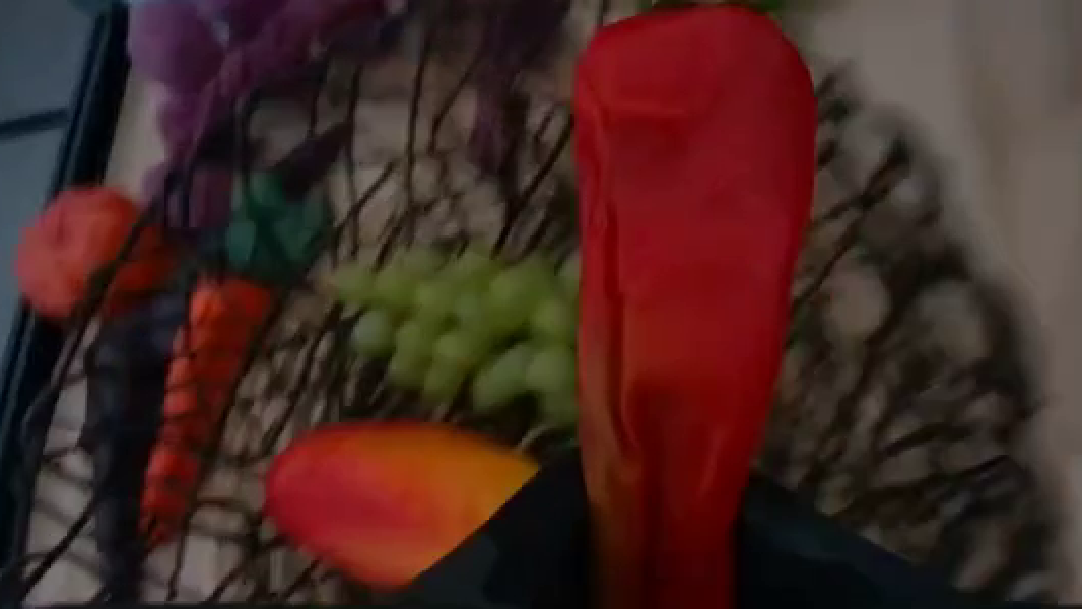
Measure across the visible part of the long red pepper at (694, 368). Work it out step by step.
True size ≈ 2.5 cm
Edges: (579, 368), (778, 368)
Apparent size = 778 − 579 = 199 px
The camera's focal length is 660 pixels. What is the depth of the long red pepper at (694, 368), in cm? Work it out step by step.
Depth = focal length × true size / apparent size = 660 × 2.5 / 199 = 8.3 cm
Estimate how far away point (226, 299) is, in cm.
33.5
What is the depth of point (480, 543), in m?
0.072
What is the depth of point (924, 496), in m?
0.252
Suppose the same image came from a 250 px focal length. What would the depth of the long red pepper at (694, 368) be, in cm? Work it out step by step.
Depth = focal length × true size / apparent size = 250 × 2.5 / 199 = 3.1 cm
